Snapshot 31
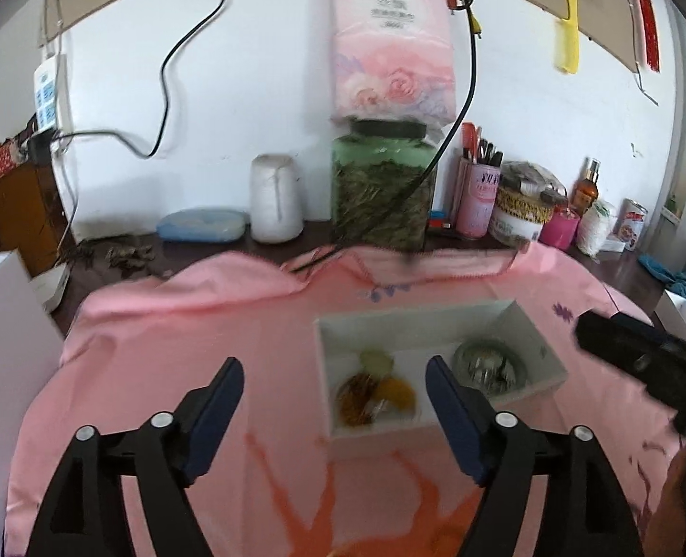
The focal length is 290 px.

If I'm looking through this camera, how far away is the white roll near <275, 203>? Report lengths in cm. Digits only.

36.6

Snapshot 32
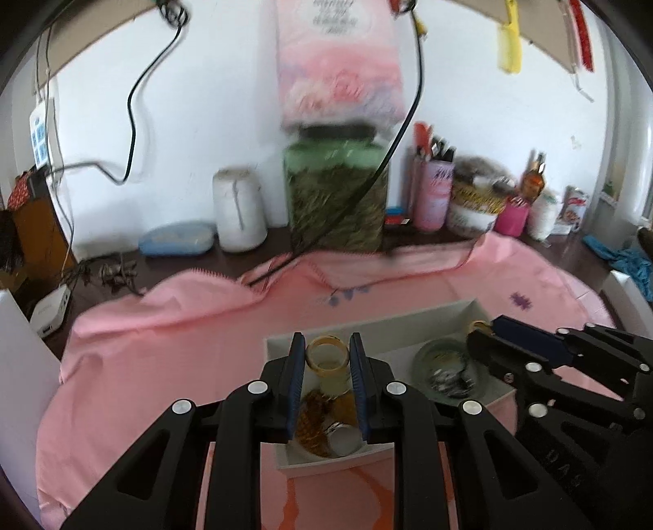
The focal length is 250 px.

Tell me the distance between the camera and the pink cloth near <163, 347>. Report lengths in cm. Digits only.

21.2

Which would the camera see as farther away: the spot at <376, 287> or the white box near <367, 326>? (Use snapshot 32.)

spot at <376, 287>

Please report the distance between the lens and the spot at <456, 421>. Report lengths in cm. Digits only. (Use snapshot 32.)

6.4

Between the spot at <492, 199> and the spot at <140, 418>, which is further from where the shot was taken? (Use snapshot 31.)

spot at <492, 199>

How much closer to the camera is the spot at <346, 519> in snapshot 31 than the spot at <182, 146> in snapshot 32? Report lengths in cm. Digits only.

16.6

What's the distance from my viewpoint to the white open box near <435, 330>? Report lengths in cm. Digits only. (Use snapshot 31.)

24.1

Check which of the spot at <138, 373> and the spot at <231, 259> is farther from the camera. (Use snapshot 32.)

spot at <231, 259>

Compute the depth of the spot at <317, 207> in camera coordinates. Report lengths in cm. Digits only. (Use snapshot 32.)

26.1

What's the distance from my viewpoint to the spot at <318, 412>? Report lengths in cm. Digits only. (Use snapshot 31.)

19.8

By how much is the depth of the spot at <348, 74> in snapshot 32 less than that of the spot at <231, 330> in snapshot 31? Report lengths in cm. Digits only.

6.9

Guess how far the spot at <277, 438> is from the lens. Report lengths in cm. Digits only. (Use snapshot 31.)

17.9

